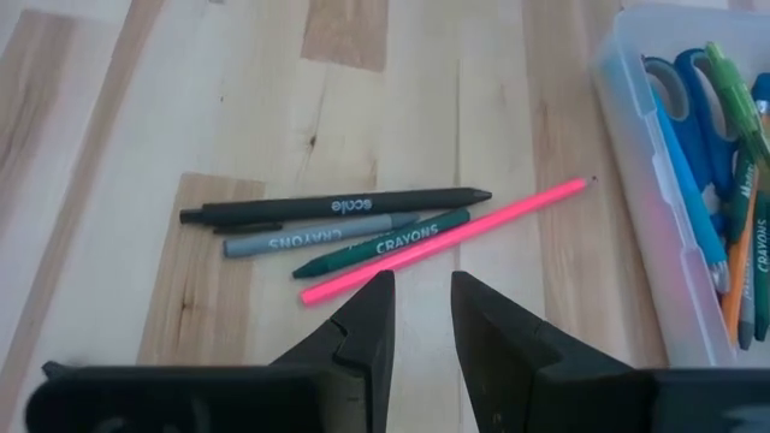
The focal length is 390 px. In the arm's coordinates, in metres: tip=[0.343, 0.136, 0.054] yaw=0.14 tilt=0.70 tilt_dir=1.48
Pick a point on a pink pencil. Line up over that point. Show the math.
Pink pencil: at (332, 288)
Spot straight below the gripper: (379, 309)
Offset right in the image ≈ -0.022 m
Offset up in the image ≈ 0.008 m
Image right, in the arm's axes = (cos(yaw), sin(yaw)) = (cos(0.14), sin(0.14)) = (0.990, 0.140)
Image up, in the arm's axes = (-sin(yaw), cos(yaw)) = (-0.140, 0.990)
Move = offset right · image right + offset up · image up = -0.022 · (0.990, 0.140) + 0.008 · (-0.140, 0.990) = (-0.023, 0.005) m
Goal = tip + move = (0.343, 0.136) + (-0.023, 0.005) = (0.320, 0.141) m
Distance to move = √((-0.023)² + 0.005²) = 0.024 m
Lined up before the move (within 0.02 m)? 0.024 ≥ 0.02, so no
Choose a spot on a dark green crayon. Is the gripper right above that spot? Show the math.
Dark green crayon: at (349, 256)
Spot straight below the gripper: (379, 309)
Offset right in the image ≈ -0.015 m
Offset up in the image ≈ 0.022 m
Image right, in the arm's axes = (cos(yaw), sin(yaw)) = (cos(0.14), sin(0.14)) = (0.990, 0.140)
Image up, in the arm's axes = (-sin(yaw), cos(yaw)) = (-0.140, 0.990)
Move = offset right · image right + offset up · image up = -0.015 · (0.990, 0.140) + 0.022 · (-0.140, 0.990) = (-0.018, 0.020) m
Goal = tip + move = (0.343, 0.136) + (-0.018, 0.020) = (0.325, 0.156) m
Distance to move = √((-0.018)² + 0.020²) = 0.027 m
Lined up (within 0.02 m)? 0.027 ≥ 0.02, so no
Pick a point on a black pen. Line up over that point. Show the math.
Black pen: at (260, 211)
Spot straight below the gripper: (379, 309)
Offset right in the image ≈ -0.056 m
Offset up in the image ≈ 0.040 m
Image right, in the arm's axes = (cos(yaw), sin(yaw)) = (cos(0.14), sin(0.14)) = (0.990, 0.140)
Image up, in the arm's axes = (-sin(yaw), cos(yaw)) = (-0.140, 0.990)
Move = offset right · image right + offset up · image up = -0.056 · (0.990, 0.140) + 0.040 · (-0.140, 0.990) = (-0.061, 0.032) m
Goal = tip + move = (0.343, 0.136) + (-0.061, 0.032) = (0.282, 0.168) m
Distance to move = √((-0.061)² + 0.032²) = 0.069 m
Lined up before the move (within 0.02 m)? 0.069 ≥ 0.02, so no
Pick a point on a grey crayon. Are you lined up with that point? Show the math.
Grey crayon: at (268, 242)
Spot straight below the gripper: (379, 309)
Offset right in the image ≈ -0.051 m
Offset up in the image ≈ 0.027 m
Image right, in the arm's axes = (cos(yaw), sin(yaw)) = (cos(0.14), sin(0.14)) = (0.990, 0.140)
Image up, in the arm's axes = (-sin(yaw), cos(yaw)) = (-0.140, 0.990)
Move = offset right · image right + offset up · image up = -0.051 · (0.990, 0.140) + 0.027 · (-0.140, 0.990) = (-0.054, 0.020) m
Goal = tip + move = (0.343, 0.136) + (-0.054, 0.020) = (0.289, 0.156) m
Distance to move = √((-0.054)² + 0.020²) = 0.058 m
Lined up (within 0.02 m)? 0.058 ≥ 0.02, so no
